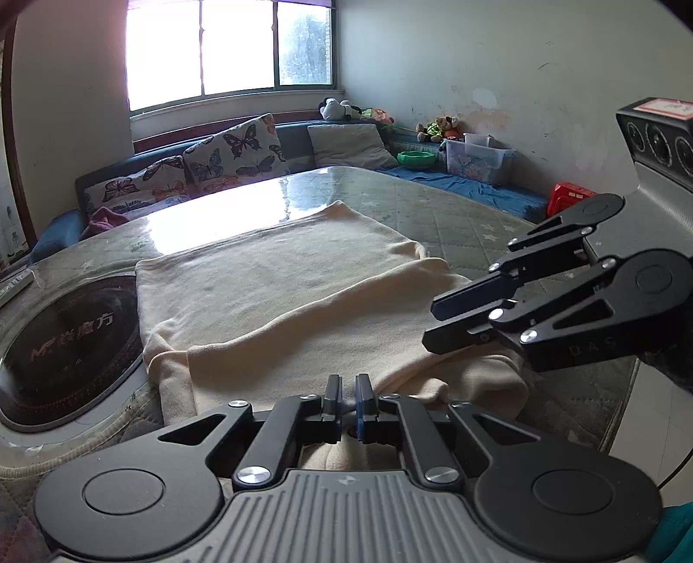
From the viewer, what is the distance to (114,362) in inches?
8.25

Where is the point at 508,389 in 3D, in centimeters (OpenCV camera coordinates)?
(8.5, 4.5, 15.1)

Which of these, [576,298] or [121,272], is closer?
[576,298]

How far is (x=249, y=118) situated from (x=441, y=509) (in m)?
2.693

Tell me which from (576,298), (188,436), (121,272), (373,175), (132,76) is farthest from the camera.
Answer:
(132,76)

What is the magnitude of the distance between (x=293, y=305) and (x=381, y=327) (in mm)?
77

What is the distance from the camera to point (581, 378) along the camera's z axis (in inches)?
7.36

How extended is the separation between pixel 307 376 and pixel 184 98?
2748mm

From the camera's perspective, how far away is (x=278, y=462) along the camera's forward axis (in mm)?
67

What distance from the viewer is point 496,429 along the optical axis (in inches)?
3.26

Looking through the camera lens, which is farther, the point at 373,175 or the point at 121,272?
the point at 373,175

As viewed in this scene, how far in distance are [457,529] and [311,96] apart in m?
3.166

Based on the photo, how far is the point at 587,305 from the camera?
0.364 feet

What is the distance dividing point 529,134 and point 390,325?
210.5cm

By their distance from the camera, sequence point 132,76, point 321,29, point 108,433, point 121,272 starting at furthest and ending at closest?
point 321,29, point 132,76, point 121,272, point 108,433

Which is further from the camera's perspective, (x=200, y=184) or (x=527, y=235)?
(x=200, y=184)

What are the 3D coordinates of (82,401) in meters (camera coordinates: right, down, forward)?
(-0.199, 0.073, 0.172)

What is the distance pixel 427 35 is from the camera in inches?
68.67

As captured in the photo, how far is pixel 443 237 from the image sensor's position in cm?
38.7

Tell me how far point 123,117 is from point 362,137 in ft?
5.338

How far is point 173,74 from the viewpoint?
1772mm

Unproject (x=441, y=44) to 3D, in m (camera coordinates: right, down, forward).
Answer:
(0.687, -1.900, 1.714)

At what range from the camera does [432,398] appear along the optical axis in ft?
0.491
